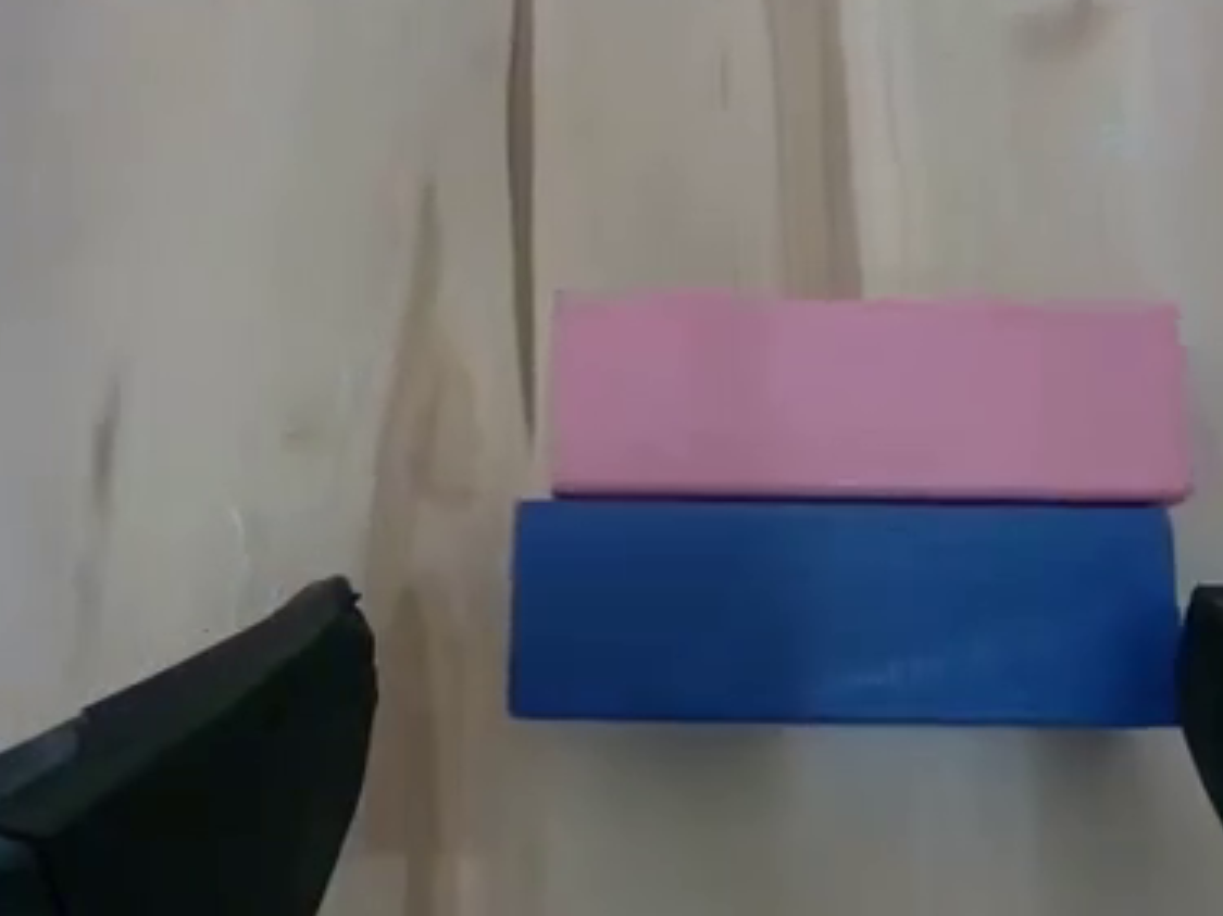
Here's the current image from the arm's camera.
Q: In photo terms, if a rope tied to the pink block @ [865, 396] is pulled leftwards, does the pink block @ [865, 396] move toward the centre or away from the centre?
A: toward the centre
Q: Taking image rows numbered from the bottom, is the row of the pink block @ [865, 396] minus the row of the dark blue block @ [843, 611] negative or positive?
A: positive
